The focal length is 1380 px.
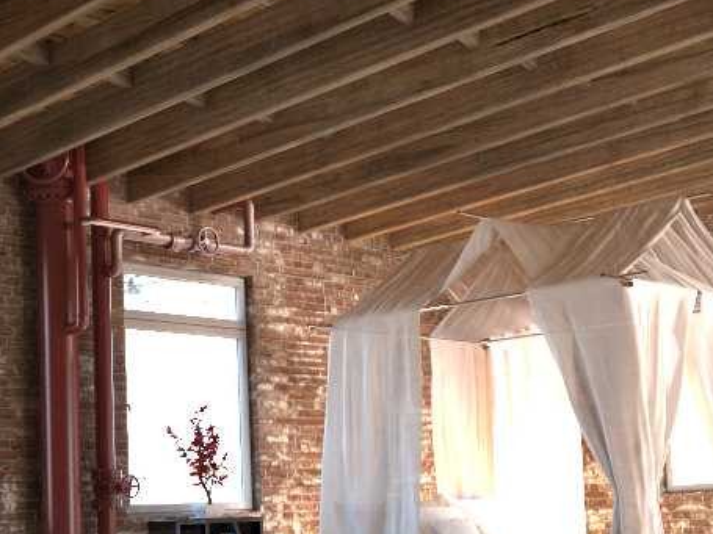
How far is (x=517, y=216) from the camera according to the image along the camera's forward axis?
1189 centimetres

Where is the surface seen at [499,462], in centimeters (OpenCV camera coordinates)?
(109, 150, 1052)

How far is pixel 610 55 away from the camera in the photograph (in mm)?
8028

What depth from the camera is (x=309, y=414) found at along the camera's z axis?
429 inches

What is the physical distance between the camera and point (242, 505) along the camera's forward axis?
33.7 feet

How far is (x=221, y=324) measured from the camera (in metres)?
10.4

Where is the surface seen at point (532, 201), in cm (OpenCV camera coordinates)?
(139, -51, 1110)

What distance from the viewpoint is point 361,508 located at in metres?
8.85

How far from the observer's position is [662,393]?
7.99m

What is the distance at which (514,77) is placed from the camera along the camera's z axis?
845cm

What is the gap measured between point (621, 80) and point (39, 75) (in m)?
3.51

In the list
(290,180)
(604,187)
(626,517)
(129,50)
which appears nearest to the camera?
(129,50)

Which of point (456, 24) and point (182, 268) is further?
point (182, 268)

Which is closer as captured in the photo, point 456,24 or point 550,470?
point 456,24

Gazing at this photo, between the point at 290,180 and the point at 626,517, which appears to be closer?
the point at 626,517

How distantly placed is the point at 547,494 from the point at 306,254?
108 inches

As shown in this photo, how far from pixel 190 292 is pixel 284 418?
1.28 metres

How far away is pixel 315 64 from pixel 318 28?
2.67ft

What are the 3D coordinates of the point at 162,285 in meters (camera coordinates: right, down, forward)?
(-1.42, 0.14, 10.06)

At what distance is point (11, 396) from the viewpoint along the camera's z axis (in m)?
8.79

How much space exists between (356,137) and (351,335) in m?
1.32

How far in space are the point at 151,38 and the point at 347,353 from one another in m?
2.83

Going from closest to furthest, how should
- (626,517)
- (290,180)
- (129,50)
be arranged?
(129,50)
(626,517)
(290,180)
